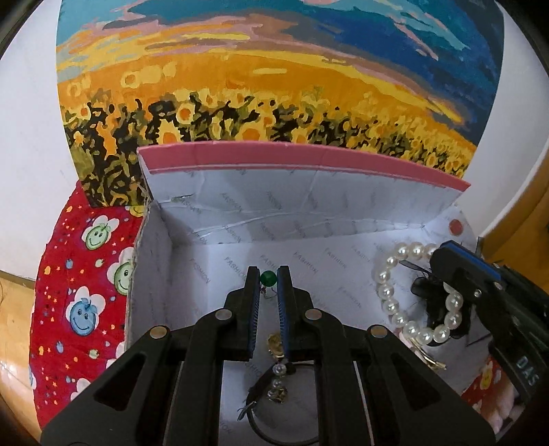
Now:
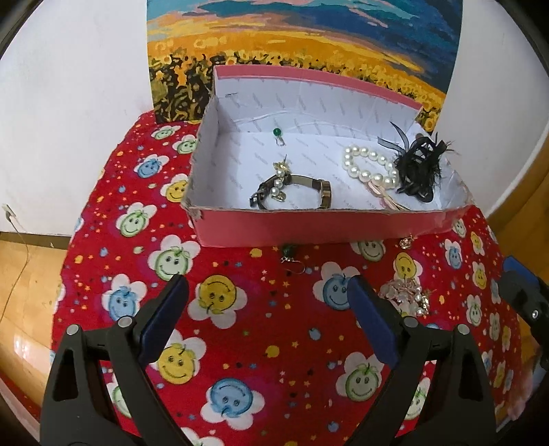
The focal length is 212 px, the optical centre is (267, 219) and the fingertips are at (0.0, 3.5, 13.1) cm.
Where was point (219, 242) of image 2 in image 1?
out of view
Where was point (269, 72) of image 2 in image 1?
[253, 157]
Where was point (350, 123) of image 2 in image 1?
[377, 215]
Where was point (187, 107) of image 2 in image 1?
[125, 188]
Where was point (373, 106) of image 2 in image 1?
[414, 194]
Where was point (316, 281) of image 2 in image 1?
out of view
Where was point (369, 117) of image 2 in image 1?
[404, 205]
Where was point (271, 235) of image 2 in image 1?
out of view
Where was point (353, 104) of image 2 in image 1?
[390, 194]
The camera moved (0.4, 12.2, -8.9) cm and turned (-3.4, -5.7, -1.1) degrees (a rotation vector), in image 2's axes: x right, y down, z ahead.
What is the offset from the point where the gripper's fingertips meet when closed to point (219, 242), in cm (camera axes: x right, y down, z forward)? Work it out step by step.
Same point in image 1: out of view, so can't triangulate
Estimated depth ≈ 15.3 cm
Right of the camera = (x − centre x) × depth / focal length = (219 − 267) × 15.3 / 212 = -3.5 cm
Down from the camera = (y − centre y) × depth / focal length = (242 − 219) × 15.3 / 212 = 1.7 cm
From the fingertips = (right, down, depth) − fingertips = (-3.5, 1.7, 15.3) − (0.0, 3.5, 13.1) = (-3.5, -1.8, 2.2) cm
Is that point where the fingertips would close? no
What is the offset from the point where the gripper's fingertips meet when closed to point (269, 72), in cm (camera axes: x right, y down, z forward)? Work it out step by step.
Same point in image 1: (253, 157)
Lens distortion: too large to triangulate
Estimated depth ≈ 19.0 cm
Right of the camera ≈ 0.2 cm
Down from the camera ≈ -16.0 cm
From the fingertips = (right, down, depth) − fingertips = (0.2, -16.0, 19.0) − (0.0, 3.5, 13.1) = (0.2, -19.5, 5.9) cm
Is that point where the fingertips would close? no
